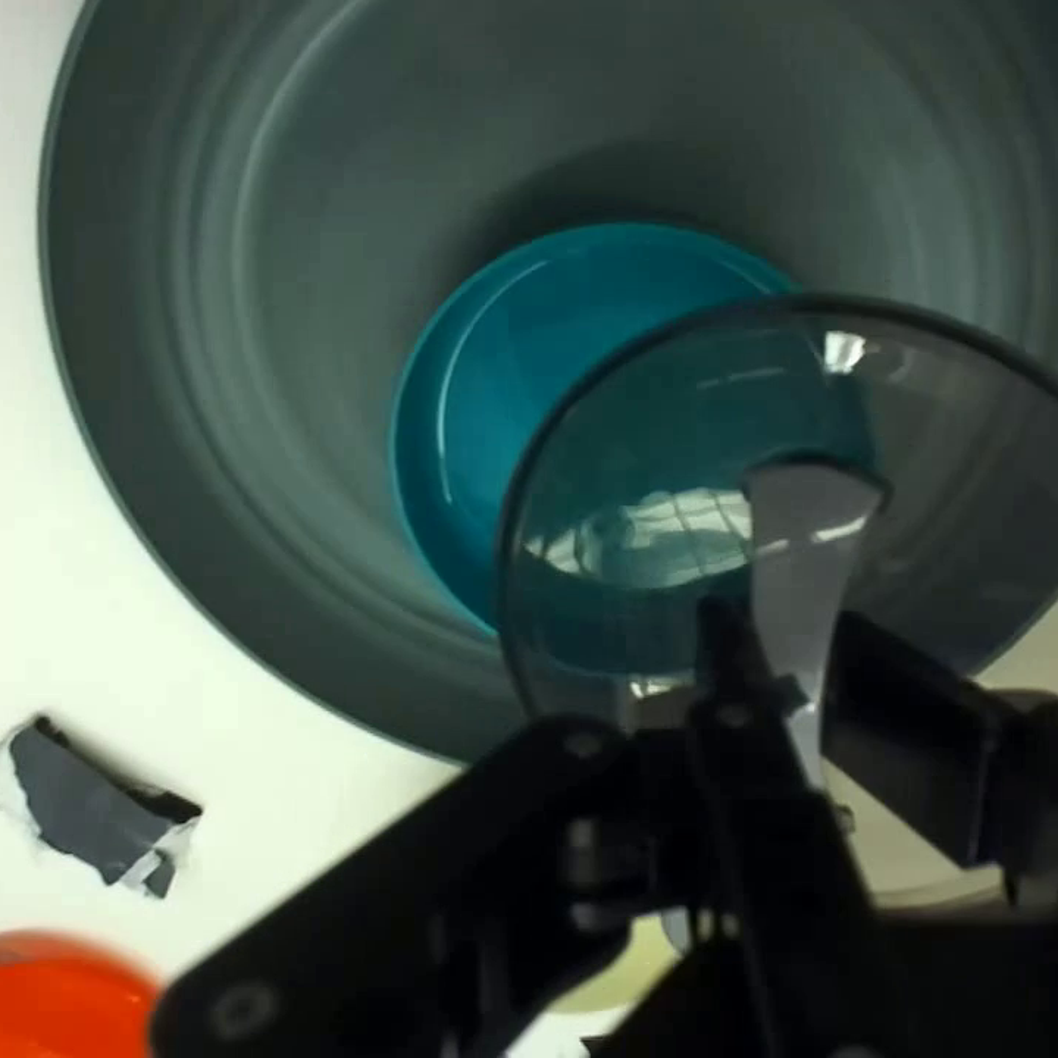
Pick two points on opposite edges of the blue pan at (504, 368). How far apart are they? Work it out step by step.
Physical size ~ 9.7 cm
Opposite edges: (410, 532), (675, 228)
Apparent size = sqrt((675 - 410)**2 + (532 - 228)**2) = 403 px
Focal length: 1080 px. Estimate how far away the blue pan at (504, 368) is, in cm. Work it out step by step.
Depth = focal length * physical size / apparent size = 1080 * 9.7 / 403 = 26.0 cm
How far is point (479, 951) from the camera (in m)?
0.100
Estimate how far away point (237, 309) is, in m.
0.273
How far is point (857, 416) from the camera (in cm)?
16.9
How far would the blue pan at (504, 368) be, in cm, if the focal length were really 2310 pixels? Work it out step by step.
Depth = focal length * physical size / apparent size = 2310 * 9.7 / 403 = 55.6 cm
